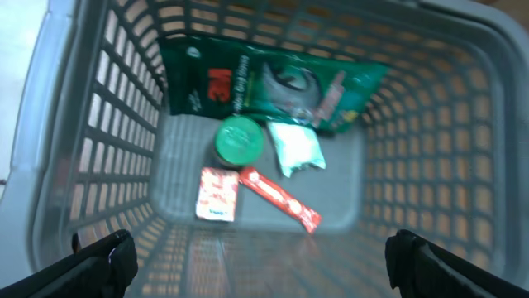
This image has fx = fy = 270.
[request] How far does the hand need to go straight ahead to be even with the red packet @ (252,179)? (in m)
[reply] 0.294
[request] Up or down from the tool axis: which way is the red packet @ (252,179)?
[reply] down
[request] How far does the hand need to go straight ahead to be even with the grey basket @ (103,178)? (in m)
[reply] 0.134
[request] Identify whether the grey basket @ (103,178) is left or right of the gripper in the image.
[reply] left
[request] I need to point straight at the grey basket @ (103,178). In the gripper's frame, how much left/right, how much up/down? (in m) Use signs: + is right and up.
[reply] -0.146, -0.057
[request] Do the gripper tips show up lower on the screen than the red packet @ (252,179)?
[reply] yes
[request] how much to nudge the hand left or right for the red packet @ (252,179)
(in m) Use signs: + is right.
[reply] -0.020
